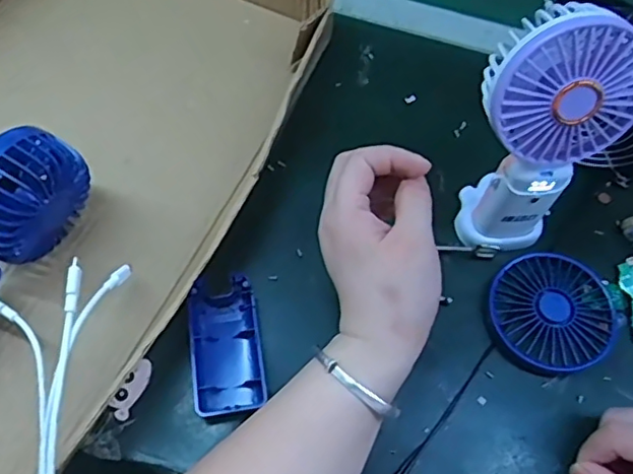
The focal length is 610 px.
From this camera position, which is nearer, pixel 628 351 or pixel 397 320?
pixel 397 320

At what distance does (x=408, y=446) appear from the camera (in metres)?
0.39

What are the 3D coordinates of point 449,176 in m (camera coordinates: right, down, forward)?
(0.106, -0.049, 0.484)

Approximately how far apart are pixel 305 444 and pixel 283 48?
1.088 ft

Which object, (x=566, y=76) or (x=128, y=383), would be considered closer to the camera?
(x=566, y=76)

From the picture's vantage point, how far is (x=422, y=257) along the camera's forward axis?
0.34 meters

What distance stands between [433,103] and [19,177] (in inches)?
12.68

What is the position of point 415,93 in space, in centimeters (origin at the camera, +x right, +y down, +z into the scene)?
(8.4, -12.1, 51.5)

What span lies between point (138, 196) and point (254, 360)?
161 mm

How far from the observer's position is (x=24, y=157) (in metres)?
0.38

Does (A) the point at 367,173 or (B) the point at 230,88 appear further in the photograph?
(B) the point at 230,88

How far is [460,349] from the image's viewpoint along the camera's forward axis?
421mm

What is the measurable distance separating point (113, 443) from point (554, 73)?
1.121ft

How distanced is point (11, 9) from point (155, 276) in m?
0.29

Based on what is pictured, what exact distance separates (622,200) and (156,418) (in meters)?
0.38

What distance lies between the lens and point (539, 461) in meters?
0.39

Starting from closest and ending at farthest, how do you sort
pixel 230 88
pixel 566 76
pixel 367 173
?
pixel 566 76 → pixel 367 173 → pixel 230 88

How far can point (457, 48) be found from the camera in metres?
0.53

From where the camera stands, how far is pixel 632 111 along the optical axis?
34.5 cm

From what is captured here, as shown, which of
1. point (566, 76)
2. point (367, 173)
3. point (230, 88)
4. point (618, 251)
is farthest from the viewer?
point (230, 88)

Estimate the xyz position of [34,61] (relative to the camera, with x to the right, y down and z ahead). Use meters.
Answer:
(-0.237, -0.147, 0.514)

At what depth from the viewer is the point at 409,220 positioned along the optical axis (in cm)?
34.6

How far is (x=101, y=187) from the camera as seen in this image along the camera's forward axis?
1.532ft
